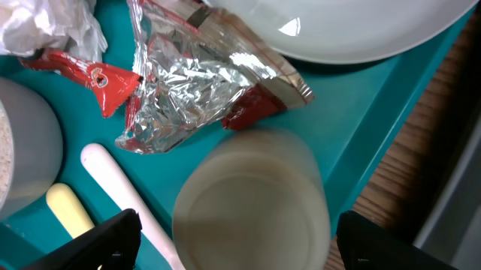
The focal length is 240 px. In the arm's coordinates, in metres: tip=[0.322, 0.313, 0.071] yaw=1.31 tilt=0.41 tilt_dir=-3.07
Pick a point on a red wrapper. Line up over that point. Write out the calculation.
Red wrapper: pixel (113, 82)
Where the gripper would land: (237, 223)
Offset right in the picture ≈ -0.094 m
Offset up in the picture ≈ 0.067 m
Picture right, in the arm's axes = (cos(yaw), sin(yaw)) = (cos(1.31), sin(1.31)) = (0.258, 0.966)
Picture up, in the arm's axes = (-sin(yaw), cos(yaw)) = (-0.966, 0.258)
Move = offset right · picture right + offset up · picture up = -0.094 · (0.258, 0.966) + 0.067 · (-0.966, 0.258) = (-0.089, -0.074) m
Goal = tip + move = (0.322, 0.313) + (-0.089, -0.074) = (0.233, 0.239) m
Length of the move = √((-0.089)² + (-0.074)²) = 0.116 m
Lined up to begin with (within 0.02 m)? 0.116 ≥ 0.02, so no
